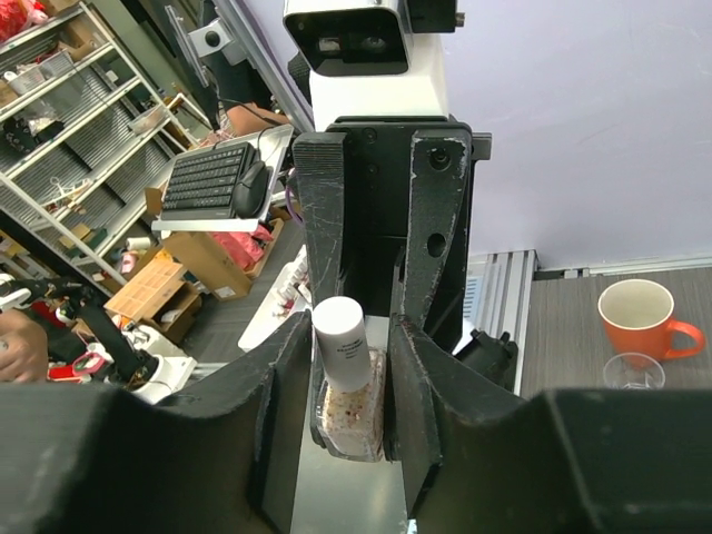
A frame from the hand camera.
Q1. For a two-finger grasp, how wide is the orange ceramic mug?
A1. 4.6 in

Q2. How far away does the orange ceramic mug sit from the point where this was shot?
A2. 22.3 in

